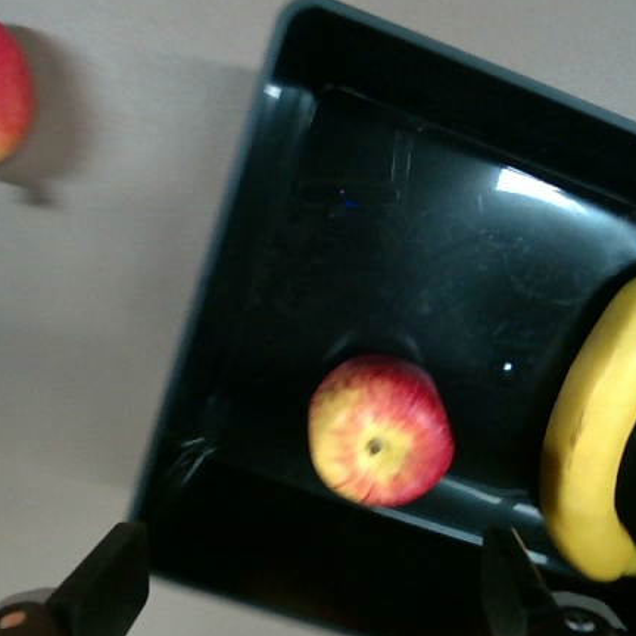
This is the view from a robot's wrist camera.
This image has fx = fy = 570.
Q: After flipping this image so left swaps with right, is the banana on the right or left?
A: left
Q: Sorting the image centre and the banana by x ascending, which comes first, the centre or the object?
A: the centre
